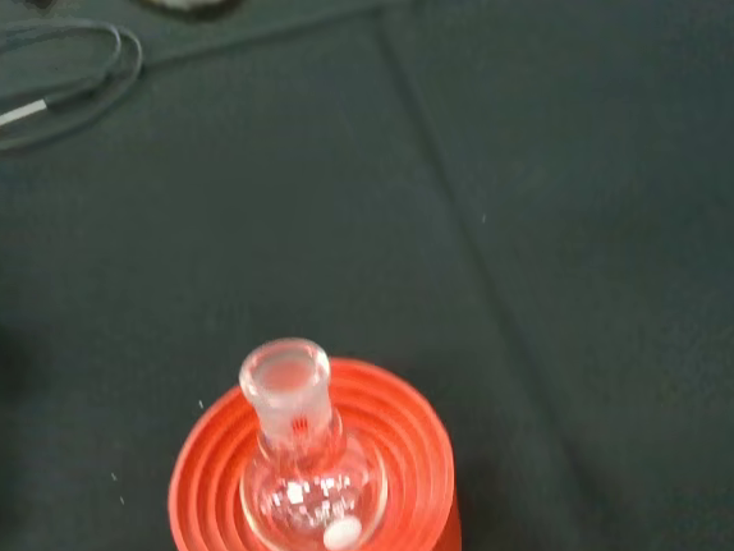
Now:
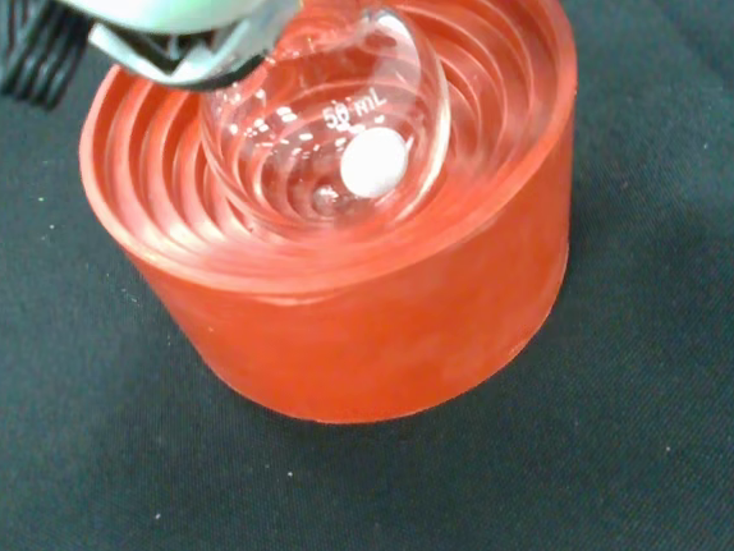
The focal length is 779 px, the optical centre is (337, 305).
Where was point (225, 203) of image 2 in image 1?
[251, 529]
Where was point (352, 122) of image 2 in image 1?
[330, 501]
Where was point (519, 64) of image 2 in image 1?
[427, 462]
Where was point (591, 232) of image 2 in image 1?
[476, 538]
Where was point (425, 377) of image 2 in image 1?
out of view
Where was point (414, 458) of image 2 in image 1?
out of view
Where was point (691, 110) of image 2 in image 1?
[542, 452]
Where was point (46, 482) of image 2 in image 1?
out of view
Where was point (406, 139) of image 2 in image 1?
[360, 513]
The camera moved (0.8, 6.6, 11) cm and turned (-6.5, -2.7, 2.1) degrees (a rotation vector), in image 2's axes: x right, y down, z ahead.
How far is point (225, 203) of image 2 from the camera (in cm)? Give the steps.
Match in image 1: (251, 529)
Lens distortion: small
With the camera's turn undone = (251, 529) rotated by (6.5, 2.7, -2.1) degrees = (296, 438)
Parallax in y = 438 − 203 = 235 px
Pixels from centre = 438 − 305 = 133 px
Depth = (focal length × move down − pixels from centre × move ahead) ÷ parallax = (779 × 6.6 − 133 × 11) ÷ 235 = (5141.4 − 1463) ÷ 235 = 3678.4 ÷ 235 = 15.7 cm
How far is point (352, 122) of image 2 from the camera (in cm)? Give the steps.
Match in image 1: (330, 501)
Lens distortion: small
With the camera's turn undone = (330, 501) rotated by (6.5, 2.7, -2.1) degrees = (372, 409)
Parallax in y = 409 − 122 = 287 px
Pixels from centre = 409 − 305 = 104 px
Depth = (focal length × move down − pixels from centre × move ahead) ÷ parallax = (779 × 6.6 − 104 × 11) ÷ 287 = (5141.4 − 1144) ÷ 287 = 3997.4 ÷ 287 = 13.9 cm
